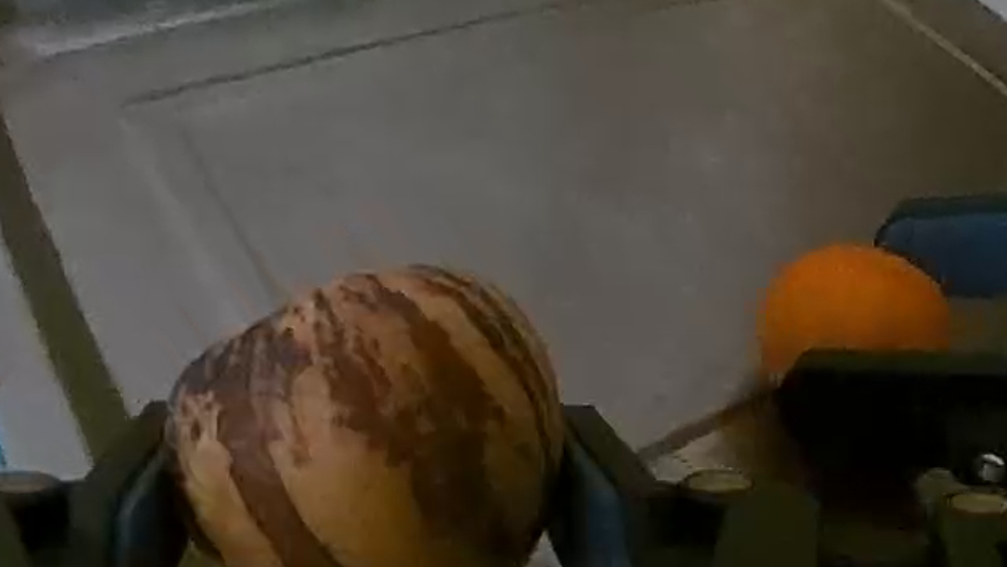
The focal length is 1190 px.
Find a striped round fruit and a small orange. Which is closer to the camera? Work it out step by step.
Striped round fruit: pixel (371, 445), depth ≈ 12.0 cm
Small orange: pixel (835, 293), depth ≈ 18.3 cm
Depths: 12.0 < 18.3
Closer to the camera: striped round fruit
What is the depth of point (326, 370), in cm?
12.4
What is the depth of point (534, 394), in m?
0.131
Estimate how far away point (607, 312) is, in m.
0.216
